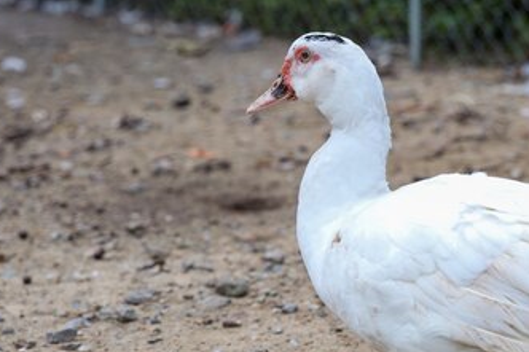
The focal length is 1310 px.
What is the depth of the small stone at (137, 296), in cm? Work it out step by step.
Edge pixels: (123, 301), (156, 292)
Physical size ≈ 11.3 cm
Size in the image = sqrt((156 - 123)^2 + (301 - 292)^2) = 34 px
Depth = focal length * physical size / size in the image = 1310 * 11.3 / 34 = 435.4 cm
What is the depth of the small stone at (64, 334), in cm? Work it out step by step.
Edge pixels: (47, 339), (78, 332)
Physical size ≈ 9.7 cm
Size in the image = sqrt((78 - 47)^2 + (339 - 332)^2) = 32 px
Depth = focal length * physical size / size in the image = 1310 * 9.7 / 32 = 397.1 cm
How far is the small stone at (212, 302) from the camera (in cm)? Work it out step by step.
Edge pixels: (198, 305), (230, 299)
Physical size ≈ 10.6 cm
Size in the image = sqrt((230 - 198)^2 + (305 - 299)^2) = 33 px
Depth = focal length * physical size / size in the image = 1310 * 10.6 / 33 = 420.8 cm
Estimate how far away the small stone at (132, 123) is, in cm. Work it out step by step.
Edge pixels: (116, 121), (148, 125)
Physical size ≈ 16.0 cm
Size in the image = sqrt((148 - 116)^2 + (125 - 121)^2) = 32 px
Depth = focal length * physical size / size in the image = 1310 * 16.0 / 32 = 655.0 cm
